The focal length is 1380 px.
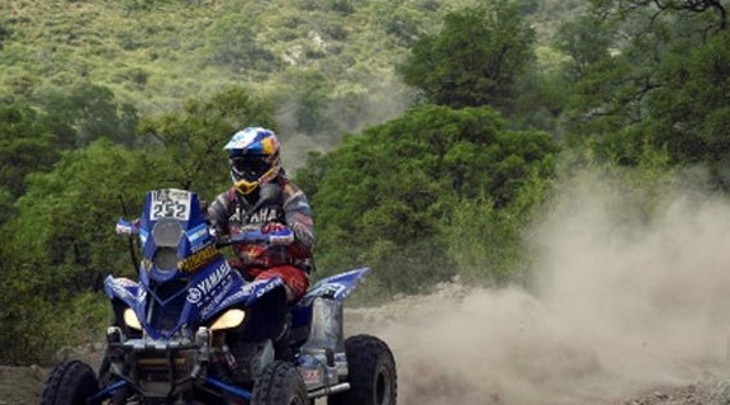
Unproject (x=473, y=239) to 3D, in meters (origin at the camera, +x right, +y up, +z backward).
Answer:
(2.32, -0.79, -29.63)

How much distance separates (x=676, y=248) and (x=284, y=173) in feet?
26.8

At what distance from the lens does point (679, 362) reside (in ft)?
47.1

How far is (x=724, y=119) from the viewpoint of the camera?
38603 millimetres

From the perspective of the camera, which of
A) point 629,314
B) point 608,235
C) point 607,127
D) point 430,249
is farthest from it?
point 607,127

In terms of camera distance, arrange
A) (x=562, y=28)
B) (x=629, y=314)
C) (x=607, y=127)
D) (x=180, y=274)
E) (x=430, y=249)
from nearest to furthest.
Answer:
(x=180, y=274)
(x=629, y=314)
(x=430, y=249)
(x=607, y=127)
(x=562, y=28)

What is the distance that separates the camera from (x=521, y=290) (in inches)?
705

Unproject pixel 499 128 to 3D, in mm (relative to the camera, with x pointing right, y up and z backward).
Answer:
(4841, 2637, -49749)

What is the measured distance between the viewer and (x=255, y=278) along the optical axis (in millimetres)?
11021

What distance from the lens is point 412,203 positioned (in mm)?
45856

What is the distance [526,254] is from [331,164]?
33388 mm

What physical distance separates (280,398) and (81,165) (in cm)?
3397

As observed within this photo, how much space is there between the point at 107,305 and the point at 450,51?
105 ft

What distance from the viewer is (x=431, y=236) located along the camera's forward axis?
4383cm

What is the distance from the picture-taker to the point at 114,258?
37.4 metres

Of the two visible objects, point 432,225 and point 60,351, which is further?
point 432,225

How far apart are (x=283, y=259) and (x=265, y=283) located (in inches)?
34.9

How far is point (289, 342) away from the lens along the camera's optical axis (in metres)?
11.2

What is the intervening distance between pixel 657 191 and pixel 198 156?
21322 mm

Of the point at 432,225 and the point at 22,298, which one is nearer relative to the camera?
the point at 22,298

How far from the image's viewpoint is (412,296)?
71.2 ft

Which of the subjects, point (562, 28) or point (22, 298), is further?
point (562, 28)

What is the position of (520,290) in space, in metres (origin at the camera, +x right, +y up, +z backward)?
(2.00, -1.13, -17.87)
